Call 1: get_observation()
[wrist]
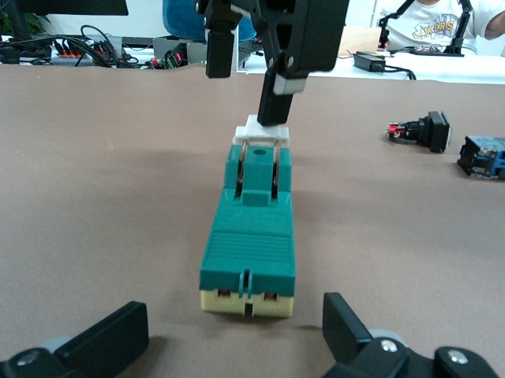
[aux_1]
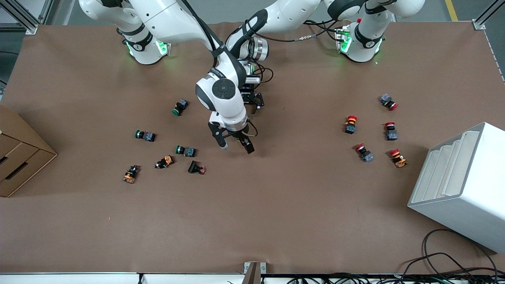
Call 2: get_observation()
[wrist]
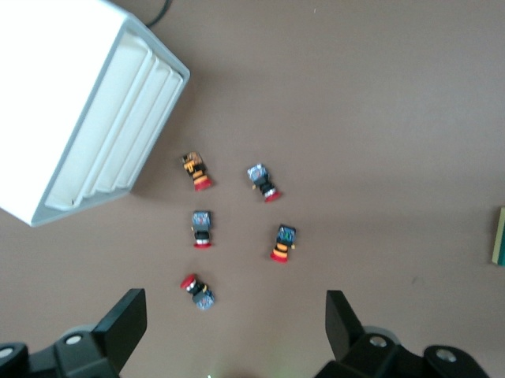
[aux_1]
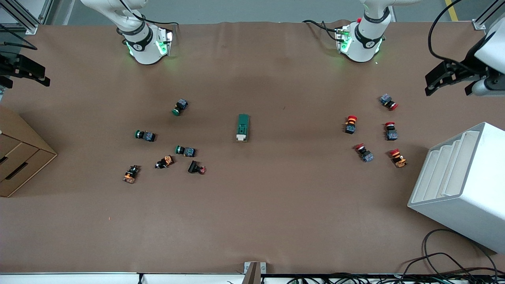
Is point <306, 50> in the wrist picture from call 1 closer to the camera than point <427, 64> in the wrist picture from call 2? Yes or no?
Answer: Yes
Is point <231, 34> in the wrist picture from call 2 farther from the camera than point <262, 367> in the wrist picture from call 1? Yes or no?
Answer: Yes
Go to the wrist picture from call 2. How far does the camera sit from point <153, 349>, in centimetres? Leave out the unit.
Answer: 71.0
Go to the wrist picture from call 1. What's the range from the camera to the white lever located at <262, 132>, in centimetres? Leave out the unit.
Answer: 22.0
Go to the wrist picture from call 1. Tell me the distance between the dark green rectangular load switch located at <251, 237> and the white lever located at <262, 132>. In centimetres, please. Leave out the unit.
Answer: 9.5
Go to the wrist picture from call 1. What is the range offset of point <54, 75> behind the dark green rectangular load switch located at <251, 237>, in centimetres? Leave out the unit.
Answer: 44.7
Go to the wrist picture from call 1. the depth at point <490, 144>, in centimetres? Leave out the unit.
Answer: 28.1
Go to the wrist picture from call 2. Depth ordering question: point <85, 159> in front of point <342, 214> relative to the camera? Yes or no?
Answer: Yes
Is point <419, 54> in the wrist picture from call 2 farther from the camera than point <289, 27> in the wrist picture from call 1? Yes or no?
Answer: Yes
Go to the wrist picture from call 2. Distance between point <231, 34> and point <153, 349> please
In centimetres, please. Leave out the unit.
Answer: 71.4
